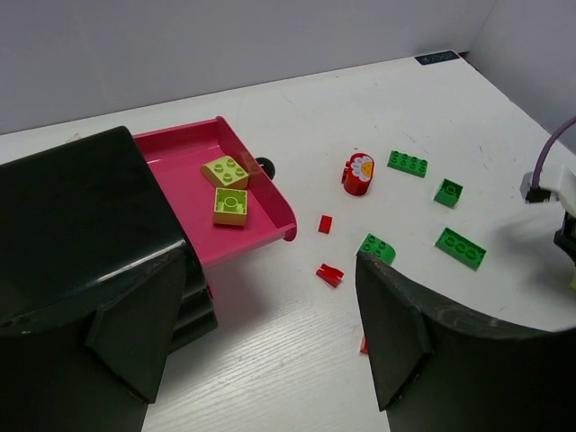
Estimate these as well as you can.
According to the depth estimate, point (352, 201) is 55 centimetres from the camera.
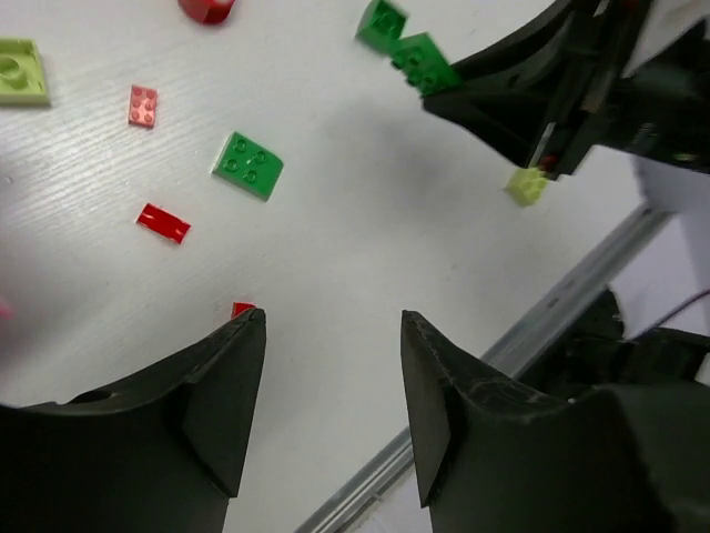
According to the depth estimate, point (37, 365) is 28 centimetres from the camera.
